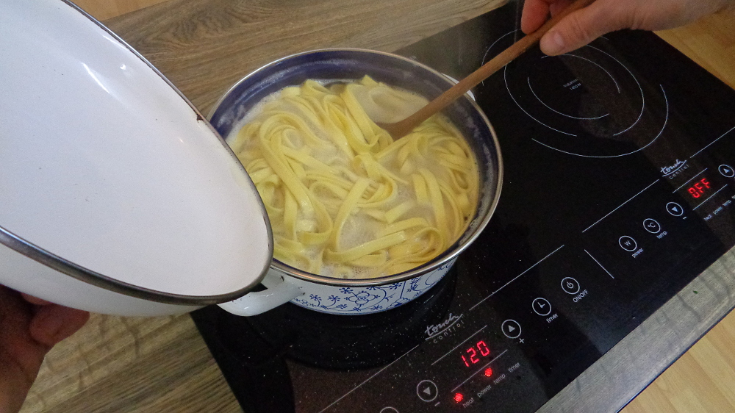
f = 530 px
what depth is the pot handle located at (x=263, y=299) at
[cm] Tell me briefly.
Answer:
Somewhere near 34.2 centimeters.
